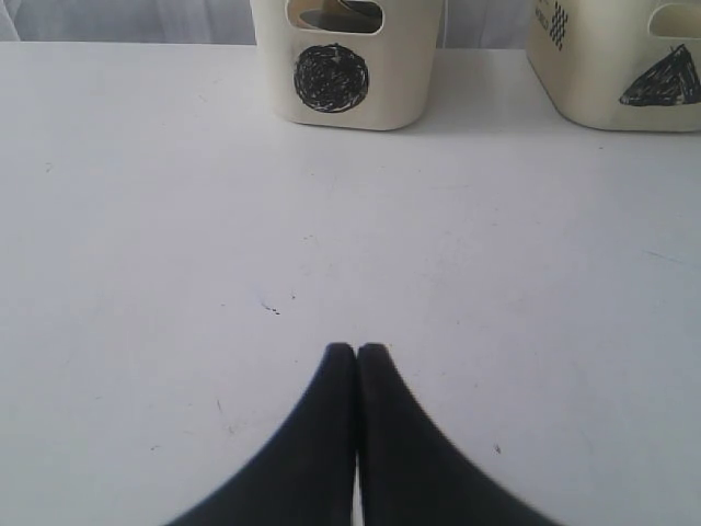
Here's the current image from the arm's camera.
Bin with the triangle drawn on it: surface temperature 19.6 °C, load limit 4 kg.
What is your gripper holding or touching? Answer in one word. Nothing
depth of point 381,422 approximately 8.4 cm
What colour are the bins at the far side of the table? The bins are cream.
Say which is nearer to the lens: point 211,491 or point 96,183. point 211,491
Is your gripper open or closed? It's closed.
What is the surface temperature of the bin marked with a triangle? 19.6 °C
Determine whether point 456,274 or the circle bin near 348,66 is closer to the camera. point 456,274
